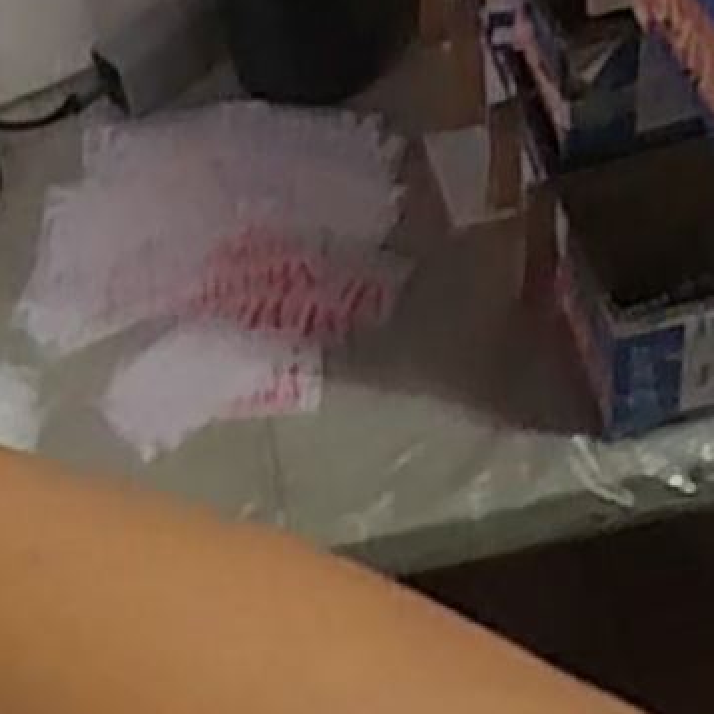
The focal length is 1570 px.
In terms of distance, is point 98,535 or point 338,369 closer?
point 98,535

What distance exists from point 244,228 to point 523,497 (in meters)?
0.201

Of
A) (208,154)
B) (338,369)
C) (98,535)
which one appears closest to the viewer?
(98,535)

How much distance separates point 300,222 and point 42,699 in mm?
476

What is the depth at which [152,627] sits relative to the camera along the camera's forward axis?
296 mm

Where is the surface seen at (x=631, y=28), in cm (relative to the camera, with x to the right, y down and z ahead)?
(10.2, -12.2, 57.3)

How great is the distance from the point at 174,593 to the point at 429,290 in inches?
17.17

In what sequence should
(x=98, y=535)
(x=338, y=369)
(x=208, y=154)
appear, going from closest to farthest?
(x=98, y=535) < (x=338, y=369) < (x=208, y=154)

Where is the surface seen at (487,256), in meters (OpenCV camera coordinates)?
(0.060, -0.047, 0.721)

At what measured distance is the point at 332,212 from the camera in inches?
29.60

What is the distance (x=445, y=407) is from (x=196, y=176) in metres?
0.191

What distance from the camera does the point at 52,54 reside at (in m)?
0.860

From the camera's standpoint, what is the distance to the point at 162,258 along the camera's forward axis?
0.742m

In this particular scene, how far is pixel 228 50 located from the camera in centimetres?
82.3

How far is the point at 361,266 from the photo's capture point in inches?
28.86

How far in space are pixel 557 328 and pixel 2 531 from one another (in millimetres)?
420

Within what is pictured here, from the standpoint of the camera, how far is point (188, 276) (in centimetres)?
73.4

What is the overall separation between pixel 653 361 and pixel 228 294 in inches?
8.38

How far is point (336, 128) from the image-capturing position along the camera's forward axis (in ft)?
2.621

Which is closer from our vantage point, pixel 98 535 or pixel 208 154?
pixel 98 535

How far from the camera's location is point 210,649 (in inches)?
11.76

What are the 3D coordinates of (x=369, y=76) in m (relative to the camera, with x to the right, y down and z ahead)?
(0.007, -0.151, 0.838)
